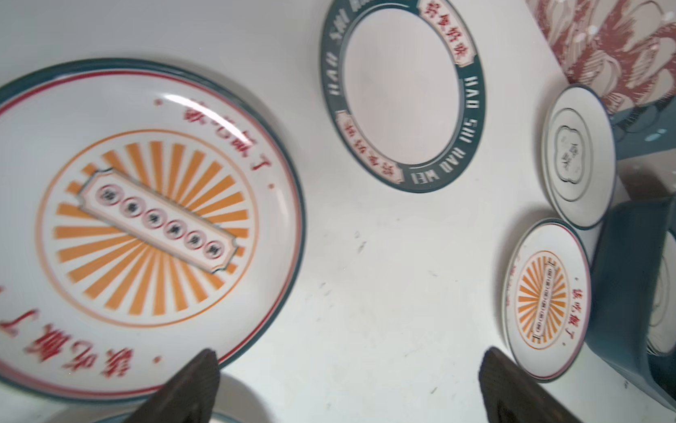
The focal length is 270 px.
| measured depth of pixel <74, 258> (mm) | 158 |
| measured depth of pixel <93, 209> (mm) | 161 |
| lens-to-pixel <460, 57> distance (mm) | 268 |
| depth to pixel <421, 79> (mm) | 257 |
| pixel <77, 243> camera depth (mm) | 159 |
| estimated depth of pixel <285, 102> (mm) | 209 |
